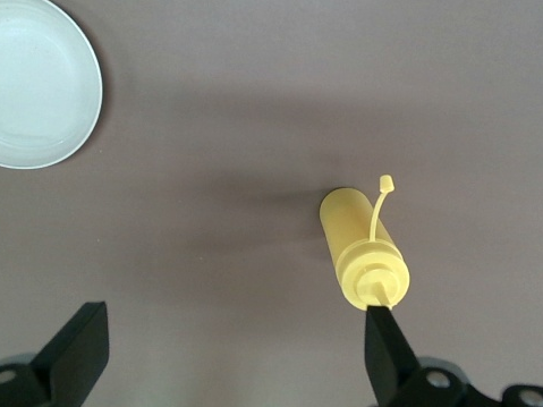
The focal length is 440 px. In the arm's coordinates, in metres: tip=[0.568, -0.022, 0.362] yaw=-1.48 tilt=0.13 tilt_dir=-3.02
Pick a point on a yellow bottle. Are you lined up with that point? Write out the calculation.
Yellow bottle: at (361, 256)
Spot straight below the gripper: (255, 131)
Error right in the picture ~ 0.093 m
Error up in the picture ~ -0.080 m
Picture right, in the arm's axes = (cos(yaw), sin(yaw)) = (cos(-1.48), sin(-1.48)) = (0.091, -0.996)
Picture up, in the arm's axes = (-sin(yaw), cos(yaw)) = (0.996, 0.091)
Move = error right * picture right + error up * picture up = 0.093 * (0.091, -0.996) + (-0.080) * (0.996, 0.091) = (-0.071, -0.100) m
Goal = tip + move = (0.568, -0.022) + (-0.071, -0.100) = (0.497, -0.122) m
Distance to move = sqrt((-0.071)**2 + (-0.100)**2) = 0.123 m
Lined up (within 0.02 m)? 0.123 >= 0.02, so no
